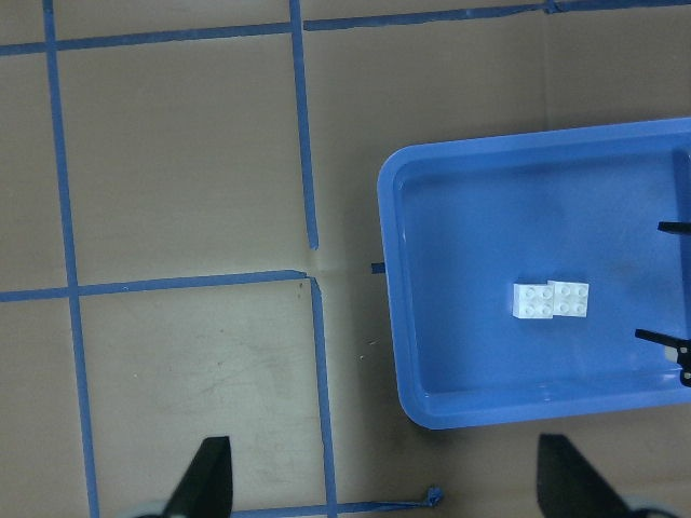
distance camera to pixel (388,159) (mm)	444
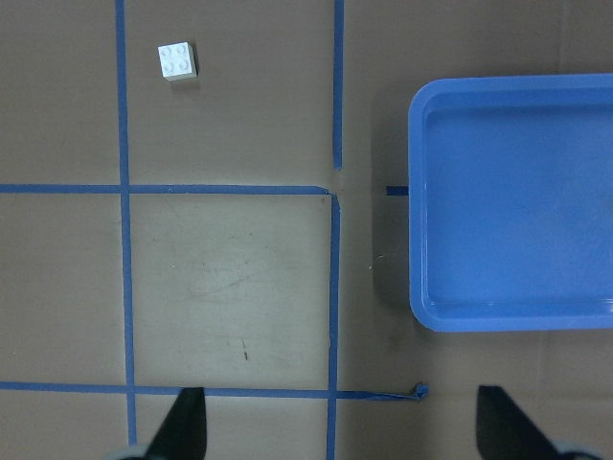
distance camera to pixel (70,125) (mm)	502
